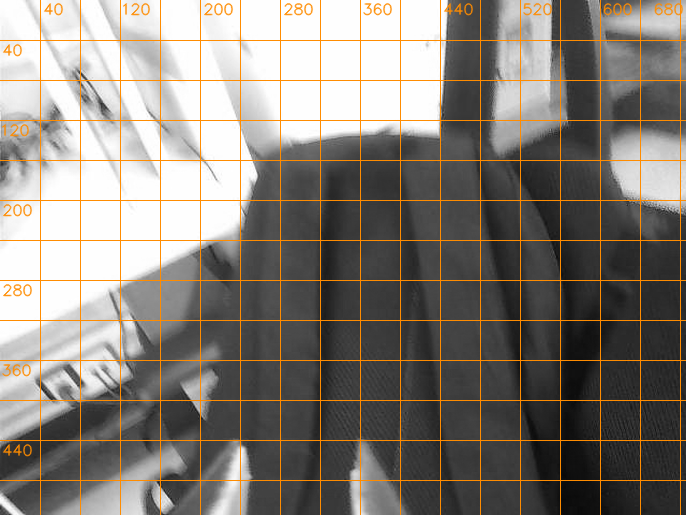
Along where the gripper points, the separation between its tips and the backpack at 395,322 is 10.2in.
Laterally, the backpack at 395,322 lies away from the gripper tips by 1.7in to the right.
